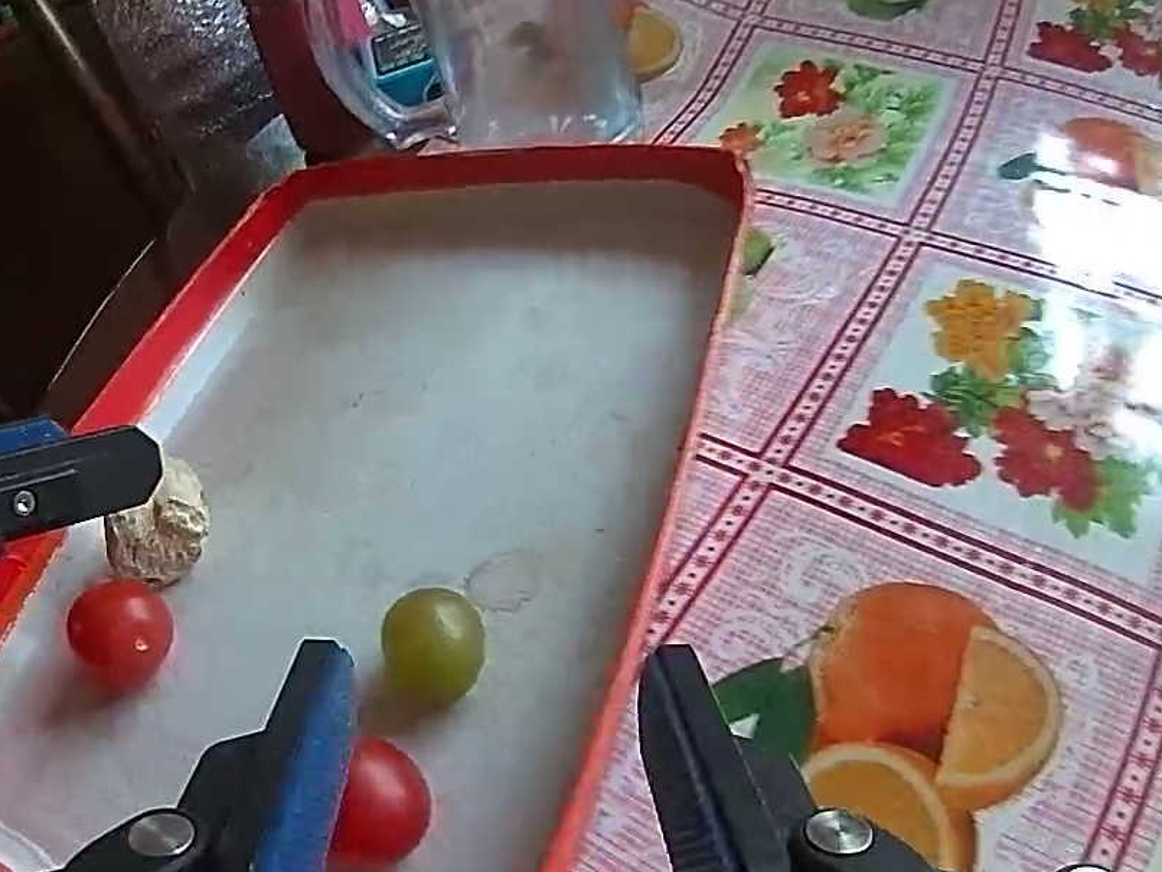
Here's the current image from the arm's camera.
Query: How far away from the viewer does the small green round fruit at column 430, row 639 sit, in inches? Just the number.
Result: 8.1
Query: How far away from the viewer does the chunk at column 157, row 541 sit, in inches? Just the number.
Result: 10.1
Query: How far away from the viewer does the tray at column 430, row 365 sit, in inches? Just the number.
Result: 12.0
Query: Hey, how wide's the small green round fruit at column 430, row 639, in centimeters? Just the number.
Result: 2.5
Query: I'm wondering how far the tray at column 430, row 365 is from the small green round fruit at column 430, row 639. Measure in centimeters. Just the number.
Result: 12.4
